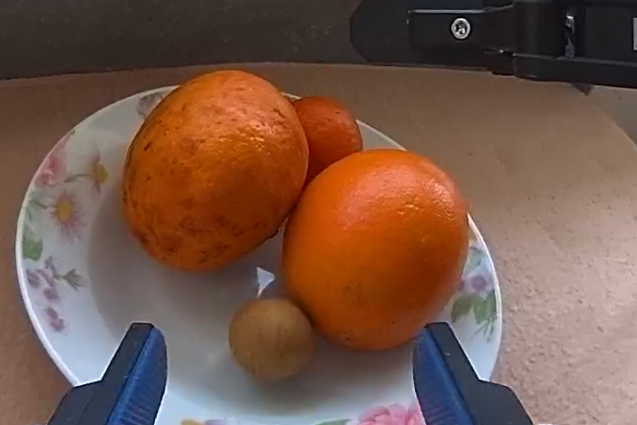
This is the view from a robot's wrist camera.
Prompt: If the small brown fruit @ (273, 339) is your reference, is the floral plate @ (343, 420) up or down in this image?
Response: down

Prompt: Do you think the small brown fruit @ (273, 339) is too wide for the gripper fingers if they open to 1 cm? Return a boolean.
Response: true

